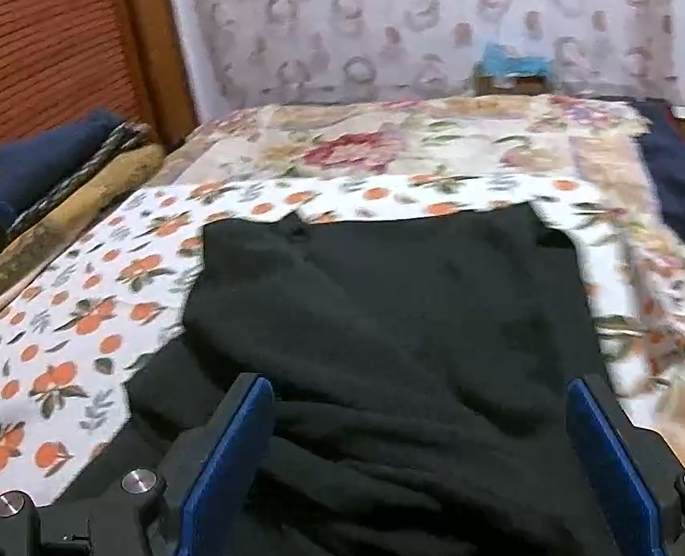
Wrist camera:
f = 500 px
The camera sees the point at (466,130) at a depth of 124.0 centimetres.
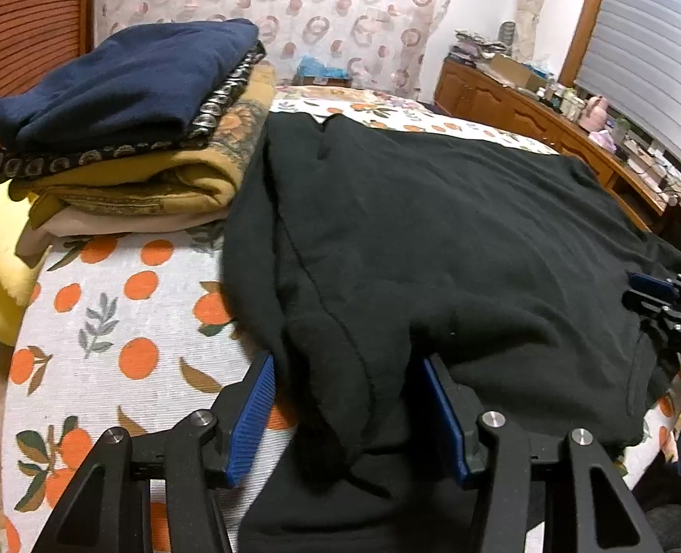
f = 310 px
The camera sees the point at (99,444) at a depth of 5.7 centimetres.
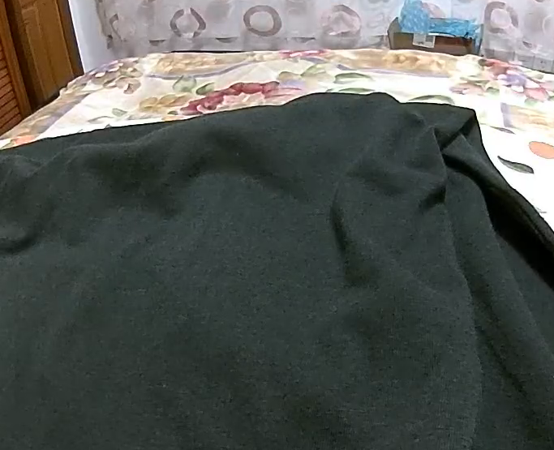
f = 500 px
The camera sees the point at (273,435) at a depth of 11.9 centimetres.
